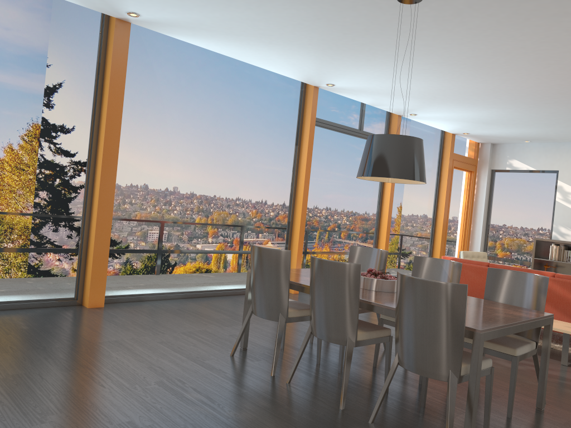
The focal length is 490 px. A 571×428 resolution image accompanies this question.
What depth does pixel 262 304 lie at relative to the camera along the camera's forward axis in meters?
3.99

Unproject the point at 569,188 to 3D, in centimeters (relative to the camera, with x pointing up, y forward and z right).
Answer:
(43, 991, 568)

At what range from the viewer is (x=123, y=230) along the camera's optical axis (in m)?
5.76

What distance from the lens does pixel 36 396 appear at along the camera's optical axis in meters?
3.02

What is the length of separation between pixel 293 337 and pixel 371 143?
2170 mm

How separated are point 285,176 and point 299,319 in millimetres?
3688

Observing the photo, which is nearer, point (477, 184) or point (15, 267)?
point (15, 267)

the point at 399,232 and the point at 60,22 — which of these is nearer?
the point at 60,22

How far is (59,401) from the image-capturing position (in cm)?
298

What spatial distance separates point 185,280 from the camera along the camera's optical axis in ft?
20.9

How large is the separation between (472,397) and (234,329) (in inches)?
107

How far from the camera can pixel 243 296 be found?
685cm

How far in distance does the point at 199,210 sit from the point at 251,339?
2234mm

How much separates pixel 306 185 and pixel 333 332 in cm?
421

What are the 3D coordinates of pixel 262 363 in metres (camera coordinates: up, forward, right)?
(-1.27, 4.08, -0.19)

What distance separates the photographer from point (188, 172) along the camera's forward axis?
629 centimetres

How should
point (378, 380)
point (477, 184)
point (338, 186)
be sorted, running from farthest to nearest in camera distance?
1. point (477, 184)
2. point (338, 186)
3. point (378, 380)

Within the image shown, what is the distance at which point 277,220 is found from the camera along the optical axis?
7.39m

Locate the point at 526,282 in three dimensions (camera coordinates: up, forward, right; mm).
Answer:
(-586, 3958, 1926)

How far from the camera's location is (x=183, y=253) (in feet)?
20.8

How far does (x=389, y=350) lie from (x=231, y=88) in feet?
14.0

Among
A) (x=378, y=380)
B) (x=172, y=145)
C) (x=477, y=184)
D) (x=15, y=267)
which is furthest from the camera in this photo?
(x=477, y=184)

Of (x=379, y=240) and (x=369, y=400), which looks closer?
(x=369, y=400)
